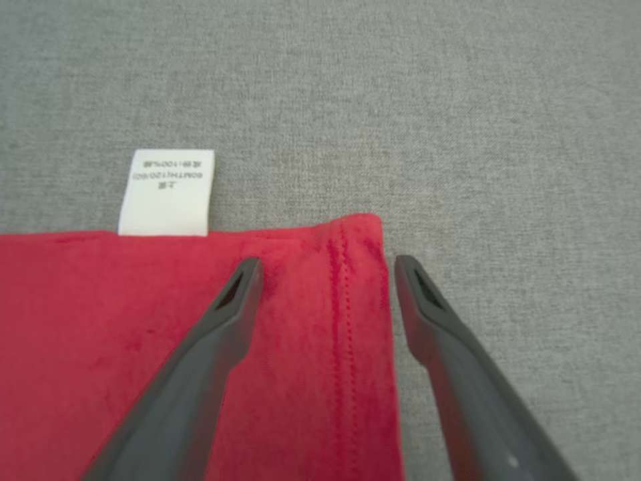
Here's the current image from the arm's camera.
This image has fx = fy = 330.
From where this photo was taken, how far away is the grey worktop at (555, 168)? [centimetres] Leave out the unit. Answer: 13.6
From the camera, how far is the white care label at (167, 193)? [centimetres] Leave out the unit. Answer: 10.4
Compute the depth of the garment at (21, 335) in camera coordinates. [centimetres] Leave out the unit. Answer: 9.2
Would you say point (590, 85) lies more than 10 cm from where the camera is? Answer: yes
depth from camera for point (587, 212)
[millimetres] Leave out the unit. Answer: 132
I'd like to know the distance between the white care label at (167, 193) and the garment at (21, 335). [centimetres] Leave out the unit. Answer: 5.8
